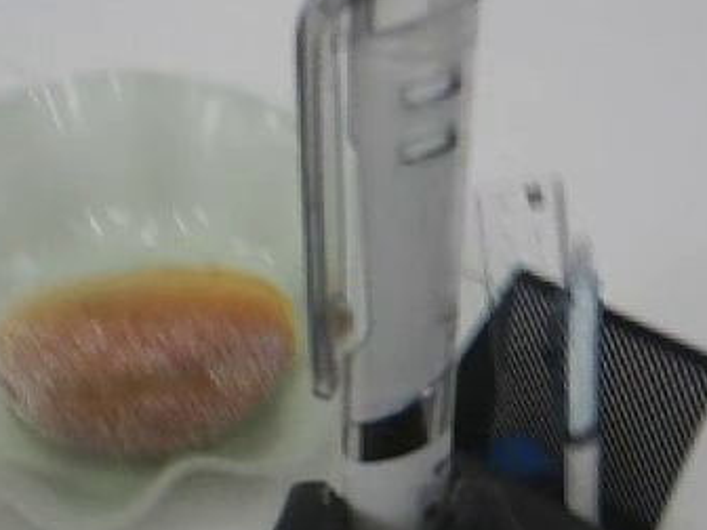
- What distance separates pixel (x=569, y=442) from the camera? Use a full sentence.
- Along the camera's viewing axis, pixel (x=569, y=442) is 33.0 cm out.
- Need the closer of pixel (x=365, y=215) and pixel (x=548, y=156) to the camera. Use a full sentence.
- Pixel (x=365, y=215) and pixel (x=548, y=156) differ in depth, and the closer of them is pixel (x=365, y=215).
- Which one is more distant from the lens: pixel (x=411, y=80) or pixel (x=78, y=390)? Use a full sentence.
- Between pixel (x=411, y=80) and pixel (x=78, y=390), the more distant from the lens is pixel (x=78, y=390).
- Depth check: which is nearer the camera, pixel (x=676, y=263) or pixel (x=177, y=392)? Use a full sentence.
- Comparing pixel (x=676, y=263) and pixel (x=177, y=392), the smaller distance from the camera belongs to pixel (x=177, y=392).
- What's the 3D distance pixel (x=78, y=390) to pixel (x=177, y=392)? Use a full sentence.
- The distance of pixel (x=78, y=390) from pixel (x=177, y=392) is about 3.5 cm.
